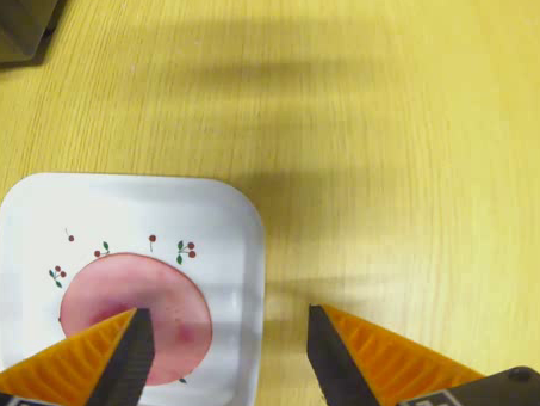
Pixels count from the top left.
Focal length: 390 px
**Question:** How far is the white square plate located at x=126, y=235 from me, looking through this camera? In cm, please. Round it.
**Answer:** It's 20 cm away.

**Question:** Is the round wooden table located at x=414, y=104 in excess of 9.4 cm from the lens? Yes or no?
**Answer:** yes

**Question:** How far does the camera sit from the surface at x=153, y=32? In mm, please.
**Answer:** I'd say 222 mm.

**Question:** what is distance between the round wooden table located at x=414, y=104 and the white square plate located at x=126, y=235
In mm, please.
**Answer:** It comes to 181 mm.

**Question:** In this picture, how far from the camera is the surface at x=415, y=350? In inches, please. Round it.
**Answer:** It's about 4 in away.

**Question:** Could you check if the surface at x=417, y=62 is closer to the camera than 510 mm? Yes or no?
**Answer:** yes

